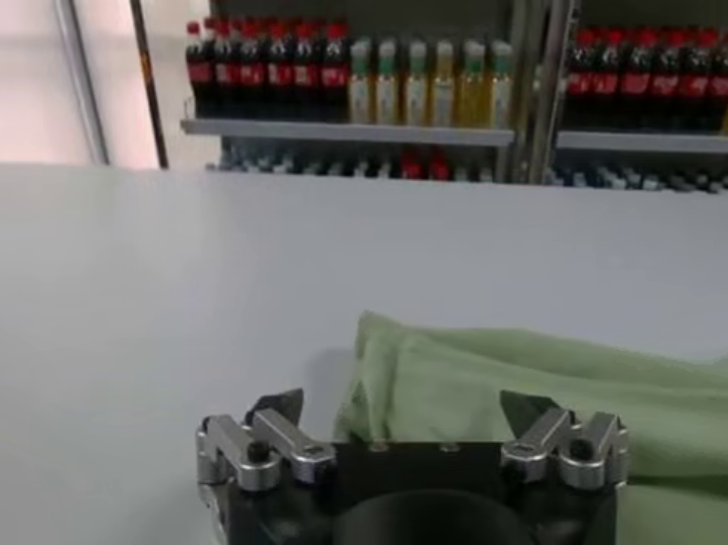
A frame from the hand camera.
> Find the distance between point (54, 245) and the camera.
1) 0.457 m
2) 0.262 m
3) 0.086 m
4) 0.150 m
1
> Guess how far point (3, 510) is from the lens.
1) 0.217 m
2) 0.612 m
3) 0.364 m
1
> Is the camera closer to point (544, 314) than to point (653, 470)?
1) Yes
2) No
2
